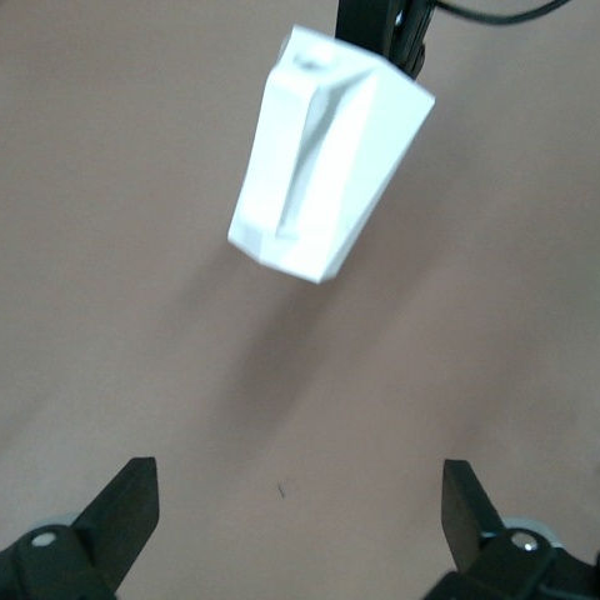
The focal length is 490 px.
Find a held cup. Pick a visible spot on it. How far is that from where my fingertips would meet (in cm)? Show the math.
Where the fingertips would meet: pixel (299, 488), depth: about 16.4 cm
Held cup: pixel (329, 151), depth: about 30.6 cm
Forward = object depth - fingertip depth = 30.6 - 16.4 = 14.2 cm
Right of the fingertips: about 1.0 cm
Down from the fingertips: about -15.9 cm
Straight-line distance = sqrt(forward^2 + right^2 + down^2) = sqrt(14.2^2 + 1.0^2 + (-15.9)^2) = 21.3 cm
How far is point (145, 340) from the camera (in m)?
0.609
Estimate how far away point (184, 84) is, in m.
0.627
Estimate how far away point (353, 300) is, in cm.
64.4
